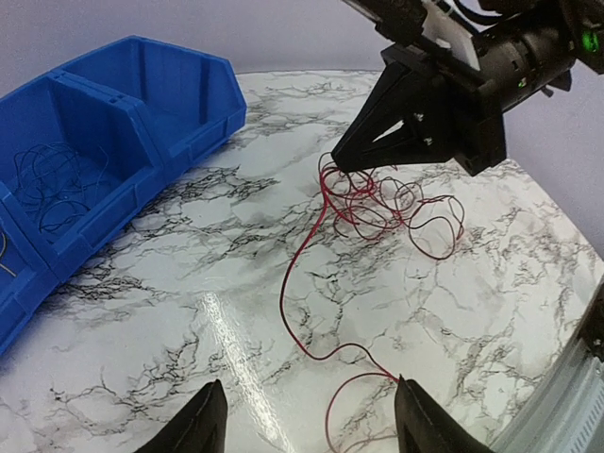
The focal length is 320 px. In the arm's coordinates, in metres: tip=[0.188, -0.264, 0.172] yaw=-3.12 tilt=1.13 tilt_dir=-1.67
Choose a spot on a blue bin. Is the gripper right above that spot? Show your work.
Blue bin: at (192, 109)
Where the gripper would land: (266, 429)
Error right in the image ≈ -0.140 m
Error up in the image ≈ 0.389 m
Image right, in the arm's axes = (cos(yaw), sin(yaw)) = (cos(-3.12), sin(-3.12)) = (-1.000, -0.022)
Image up, in the arm's axes = (-sin(yaw), cos(yaw)) = (0.022, -1.000)
Move = error right * image right + error up * image up = -0.140 * (-1.000, -0.022) + 0.389 * (0.022, -1.000) = (0.149, -0.386) m
Goal = tip + move = (0.188, -0.264) + (0.149, -0.386) = (0.337, -0.650) m
Distance to move = sqrt(0.149^2 + (-0.386)^2) = 0.414 m
Lined up (within 0.02 m)? 0.414 >= 0.02, so no
